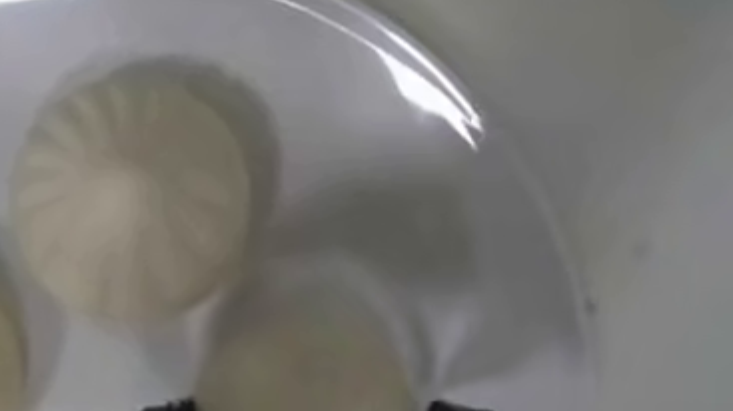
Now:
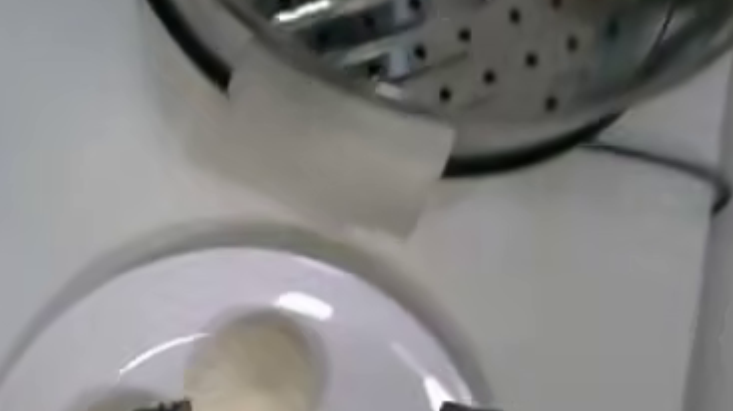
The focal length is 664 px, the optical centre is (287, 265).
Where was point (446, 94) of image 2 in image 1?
out of view
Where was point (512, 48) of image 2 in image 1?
out of view
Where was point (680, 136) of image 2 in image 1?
out of view
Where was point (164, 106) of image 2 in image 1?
out of view
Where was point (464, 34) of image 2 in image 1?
out of view
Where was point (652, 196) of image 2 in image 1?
out of view
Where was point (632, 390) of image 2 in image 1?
out of view
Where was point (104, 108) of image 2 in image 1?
out of view
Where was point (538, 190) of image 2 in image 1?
out of view
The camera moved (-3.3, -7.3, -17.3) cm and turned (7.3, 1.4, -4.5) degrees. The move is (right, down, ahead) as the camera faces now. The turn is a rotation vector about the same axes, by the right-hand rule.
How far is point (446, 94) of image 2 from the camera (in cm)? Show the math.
In image 1: out of view, so can't triangulate
Depth by eye ≈ 30.8 cm
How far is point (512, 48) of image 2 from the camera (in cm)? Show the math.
In image 1: out of view, so can't triangulate
Depth by eye ≈ 31.6 cm
